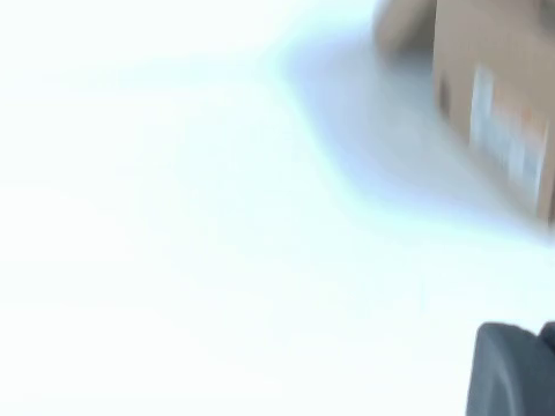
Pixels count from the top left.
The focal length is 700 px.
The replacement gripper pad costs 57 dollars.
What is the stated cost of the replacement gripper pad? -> 57 dollars.
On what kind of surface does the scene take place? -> The scene takes place on a bright white, overexposed surface.
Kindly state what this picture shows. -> The picture shows a blurred brown cardboard box with a pale label at the edge of a bright white surface, with part of a dark gripper in the lower right corner.
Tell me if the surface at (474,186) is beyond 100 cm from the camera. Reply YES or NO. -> NO
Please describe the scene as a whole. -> The view is dominated by a very bright, overexposed white surface. At the upper right there is a blurred brown object resembling a cardboard box, with a pale label on its side and a soft shadow beside it. A dark grey gripper tip is visible at the lower right corner.
